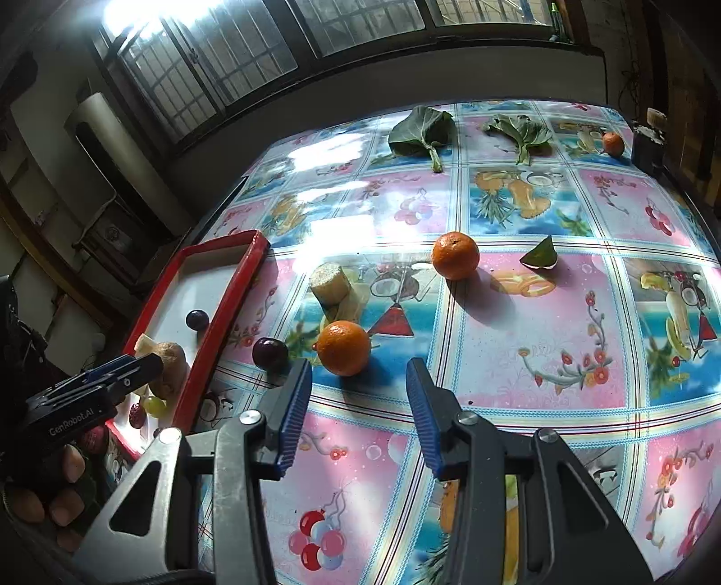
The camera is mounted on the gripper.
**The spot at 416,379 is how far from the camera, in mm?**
102 mm

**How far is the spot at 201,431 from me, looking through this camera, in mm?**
197 mm

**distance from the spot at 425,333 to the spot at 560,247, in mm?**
136 mm

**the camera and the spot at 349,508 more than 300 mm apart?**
no

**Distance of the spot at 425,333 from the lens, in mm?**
185 mm

